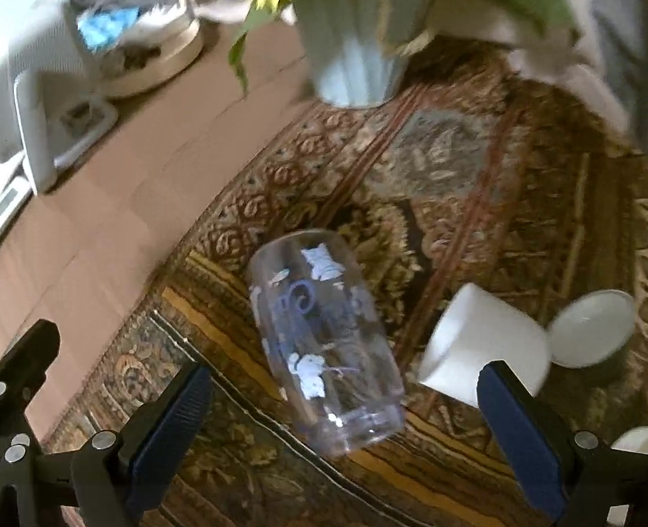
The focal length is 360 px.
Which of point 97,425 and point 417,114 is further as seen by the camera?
point 417,114

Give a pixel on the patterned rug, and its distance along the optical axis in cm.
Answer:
(541,228), 27.0 cm

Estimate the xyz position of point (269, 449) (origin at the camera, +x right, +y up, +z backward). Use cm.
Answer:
(-3.6, -12.0, -20.7)

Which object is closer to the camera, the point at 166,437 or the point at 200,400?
the point at 166,437

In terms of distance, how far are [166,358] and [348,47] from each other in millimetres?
291

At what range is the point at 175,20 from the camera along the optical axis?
0.386 metres

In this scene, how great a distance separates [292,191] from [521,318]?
203 mm

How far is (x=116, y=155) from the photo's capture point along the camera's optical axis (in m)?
0.337

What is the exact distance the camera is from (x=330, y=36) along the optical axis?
262 mm

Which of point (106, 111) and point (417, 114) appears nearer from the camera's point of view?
point (417, 114)

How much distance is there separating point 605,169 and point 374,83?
27.9cm

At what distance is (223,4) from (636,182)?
2.127 ft

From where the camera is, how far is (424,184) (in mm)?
294

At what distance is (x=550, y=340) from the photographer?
0.719 ft

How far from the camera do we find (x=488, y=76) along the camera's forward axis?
0.362m

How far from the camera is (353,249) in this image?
0.880 feet

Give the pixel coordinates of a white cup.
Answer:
(484, 345)

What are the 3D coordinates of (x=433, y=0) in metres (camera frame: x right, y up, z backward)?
(0.090, 0.224, -0.232)

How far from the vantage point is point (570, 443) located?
60mm
